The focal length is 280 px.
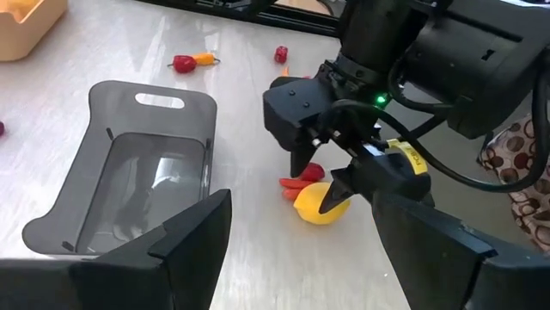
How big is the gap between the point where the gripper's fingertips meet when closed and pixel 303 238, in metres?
0.255

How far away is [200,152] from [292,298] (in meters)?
0.217

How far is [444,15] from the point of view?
17.4 cm

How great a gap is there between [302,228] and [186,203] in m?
0.149

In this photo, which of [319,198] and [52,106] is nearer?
[319,198]

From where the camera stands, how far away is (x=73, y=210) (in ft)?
0.916

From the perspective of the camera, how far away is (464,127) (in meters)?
0.184

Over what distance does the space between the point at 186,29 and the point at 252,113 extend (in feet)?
0.768

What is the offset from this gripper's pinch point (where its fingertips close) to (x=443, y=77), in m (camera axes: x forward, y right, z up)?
(0.067, 0.096, 0.071)

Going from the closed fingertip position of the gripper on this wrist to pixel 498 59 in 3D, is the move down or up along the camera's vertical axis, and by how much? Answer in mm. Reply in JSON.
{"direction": "up", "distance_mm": 75}

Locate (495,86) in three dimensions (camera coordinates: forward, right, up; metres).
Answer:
(0.157, 0.124, 0.041)

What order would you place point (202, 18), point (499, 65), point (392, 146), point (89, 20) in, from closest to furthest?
point (499, 65) → point (392, 146) → point (89, 20) → point (202, 18)

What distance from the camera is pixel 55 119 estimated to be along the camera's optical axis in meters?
0.360

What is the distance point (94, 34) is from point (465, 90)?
21.40 inches

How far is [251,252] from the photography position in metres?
0.325

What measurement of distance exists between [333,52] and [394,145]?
42.5cm

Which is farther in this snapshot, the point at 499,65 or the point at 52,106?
the point at 52,106

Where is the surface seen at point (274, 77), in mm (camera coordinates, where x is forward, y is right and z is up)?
(511, -5, 147)

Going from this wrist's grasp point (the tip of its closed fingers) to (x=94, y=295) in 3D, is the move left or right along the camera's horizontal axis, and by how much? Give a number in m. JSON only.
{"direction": "left", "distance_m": 0.036}

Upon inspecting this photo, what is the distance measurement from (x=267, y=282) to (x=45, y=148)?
1.021 feet

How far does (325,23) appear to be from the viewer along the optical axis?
643 millimetres

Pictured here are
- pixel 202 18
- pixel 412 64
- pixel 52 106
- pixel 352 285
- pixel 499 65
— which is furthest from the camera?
pixel 202 18

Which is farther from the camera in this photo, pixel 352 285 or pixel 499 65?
pixel 352 285

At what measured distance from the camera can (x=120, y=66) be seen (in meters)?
0.439

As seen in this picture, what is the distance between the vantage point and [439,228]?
0.072 metres

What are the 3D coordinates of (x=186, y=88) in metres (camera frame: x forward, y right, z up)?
(0.446, -0.146, 0.112)

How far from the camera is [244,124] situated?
1.416 feet
